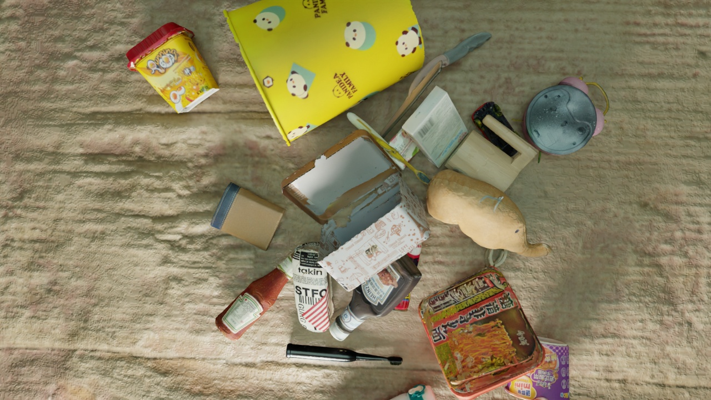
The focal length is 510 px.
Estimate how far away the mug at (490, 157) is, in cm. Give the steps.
Endpoints: (491, 115), (449, 168)
True span ≈ 11.5 cm
Span in pixels = √((491 - 449)² + (168 - 115)²) = 68 px
Distance = focal length × true span / span in pixels = 510 × 11.5 / 68 = 86.2 cm
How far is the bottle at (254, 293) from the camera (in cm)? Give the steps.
Endpoints: (217, 328), (292, 254)
True span ≈ 18.9 cm
Span in pixels = √((292 - 217)² + (328 - 254)²) = 105 px
Distance = focal length × true span / span in pixels = 510 × 18.9 / 105 = 91.8 cm
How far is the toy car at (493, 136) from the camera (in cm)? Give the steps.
Endpoints: (479, 106), (514, 155)
True span ≈ 10.7 cm
Span in pixels = √((514 - 479)² + (155 - 106)²) = 60 px
Distance = focal length × true span / span in pixels = 510 × 10.7 / 60 = 91.0 cm
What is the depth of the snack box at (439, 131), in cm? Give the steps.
Endpoints: (454, 105), (419, 148)
True span ≈ 9.2 cm
Span in pixels = √((454 - 419)² + (148 - 105)²) = 55 px
Distance = focal length × true span / span in pixels = 510 × 9.2 / 55 = 85.3 cm
